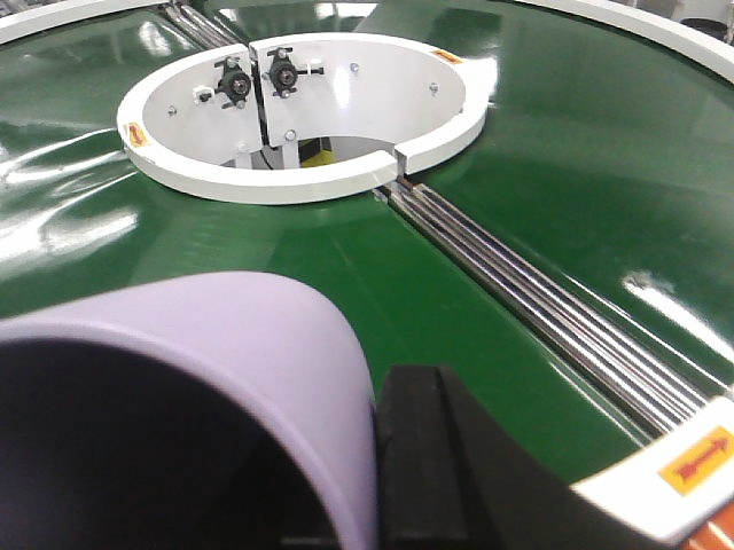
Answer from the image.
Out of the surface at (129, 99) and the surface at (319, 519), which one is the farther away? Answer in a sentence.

Comparing the surface at (129, 99) with the surface at (319, 519), the object at greater depth is the surface at (129, 99).

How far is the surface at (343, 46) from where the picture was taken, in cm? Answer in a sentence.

Looking through the camera, the surface at (343, 46) is about 120.1 cm away.

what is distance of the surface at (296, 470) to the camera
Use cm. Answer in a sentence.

The picture puts the surface at (296, 470) at a depth of 13.9 cm.

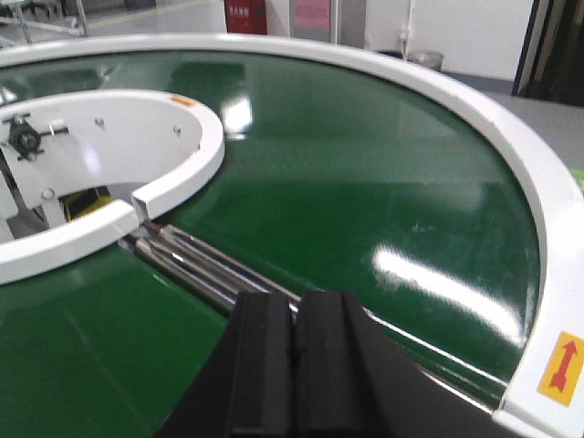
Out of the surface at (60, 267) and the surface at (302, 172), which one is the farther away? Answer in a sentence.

Comparing the surface at (60, 267) with the surface at (302, 172), the object at greater depth is the surface at (302, 172).

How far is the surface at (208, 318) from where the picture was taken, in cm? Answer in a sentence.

Looking through the camera, the surface at (208, 318) is about 50.0 cm away.

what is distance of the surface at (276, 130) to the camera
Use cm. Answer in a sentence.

The picture puts the surface at (276, 130) at a depth of 91.4 cm.

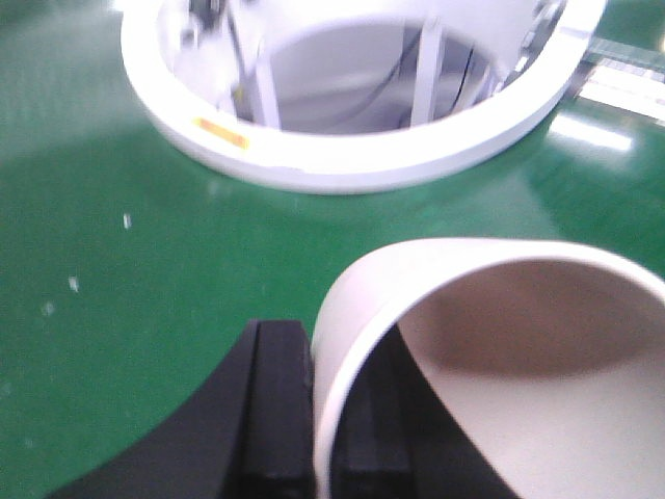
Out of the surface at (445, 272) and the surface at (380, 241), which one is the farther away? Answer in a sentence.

Comparing the surface at (445, 272) with the surface at (380, 241), the object at greater depth is the surface at (380, 241).

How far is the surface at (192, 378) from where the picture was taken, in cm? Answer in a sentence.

Looking through the camera, the surface at (192, 378) is about 41.7 cm away.

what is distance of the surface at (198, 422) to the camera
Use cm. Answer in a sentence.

The picture puts the surface at (198, 422) at a depth of 7.7 cm.

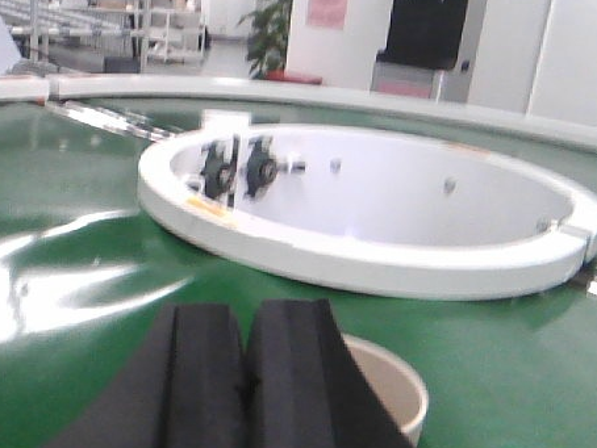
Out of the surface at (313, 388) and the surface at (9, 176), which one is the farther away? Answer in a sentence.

Comparing the surface at (313, 388) with the surface at (9, 176), the object at greater depth is the surface at (9, 176).

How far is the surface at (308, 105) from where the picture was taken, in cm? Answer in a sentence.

Looking through the camera, the surface at (308, 105) is about 161.3 cm away.

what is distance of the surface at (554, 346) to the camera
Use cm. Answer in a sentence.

The picture puts the surface at (554, 346) at a depth of 56.6 cm.

